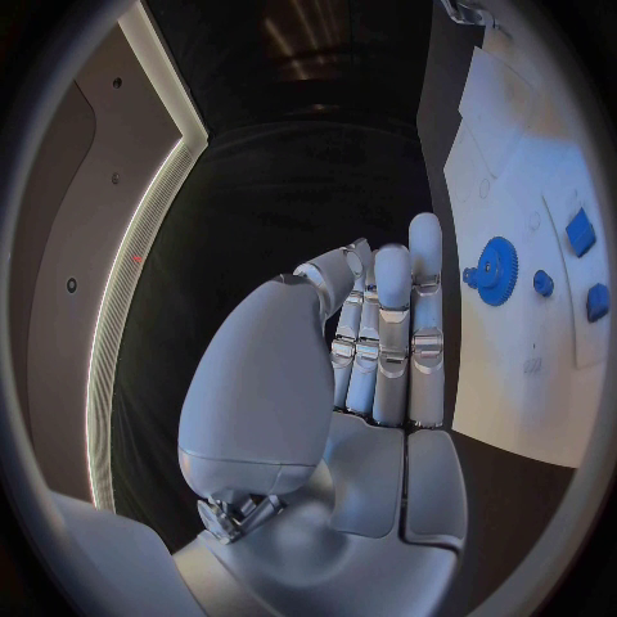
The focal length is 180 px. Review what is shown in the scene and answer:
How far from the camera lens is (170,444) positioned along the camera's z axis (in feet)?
1.914

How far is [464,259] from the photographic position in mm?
205

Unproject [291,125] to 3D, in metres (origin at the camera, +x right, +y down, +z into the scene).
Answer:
(-0.127, -0.930, 0.873)

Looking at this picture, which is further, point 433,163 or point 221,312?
point 221,312

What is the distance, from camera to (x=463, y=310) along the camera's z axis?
0.204 metres

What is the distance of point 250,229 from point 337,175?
1.415ft

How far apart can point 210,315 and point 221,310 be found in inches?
2.58

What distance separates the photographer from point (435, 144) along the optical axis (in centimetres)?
29.4

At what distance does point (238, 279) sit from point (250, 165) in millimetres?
600

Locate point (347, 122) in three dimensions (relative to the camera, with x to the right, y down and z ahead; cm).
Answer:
(20.8, -85.6, 77.6)

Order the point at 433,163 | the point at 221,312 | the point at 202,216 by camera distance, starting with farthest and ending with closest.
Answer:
1. the point at 202,216
2. the point at 221,312
3. the point at 433,163

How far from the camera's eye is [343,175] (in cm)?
68.0

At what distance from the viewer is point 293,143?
32.01 inches

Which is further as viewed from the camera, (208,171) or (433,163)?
(208,171)

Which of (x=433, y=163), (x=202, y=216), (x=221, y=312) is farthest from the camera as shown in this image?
(x=202, y=216)

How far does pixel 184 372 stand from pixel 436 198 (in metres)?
1.013

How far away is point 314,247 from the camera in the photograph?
2.061 ft

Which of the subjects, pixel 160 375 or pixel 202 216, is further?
pixel 202 216

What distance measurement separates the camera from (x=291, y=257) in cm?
63.9

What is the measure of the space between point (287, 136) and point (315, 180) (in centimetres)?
41.5

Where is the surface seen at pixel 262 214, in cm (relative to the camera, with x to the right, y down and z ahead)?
(-21.6, -34.2, 72.5)

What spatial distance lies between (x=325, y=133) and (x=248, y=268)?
734mm

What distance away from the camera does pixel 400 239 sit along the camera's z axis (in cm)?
56.6
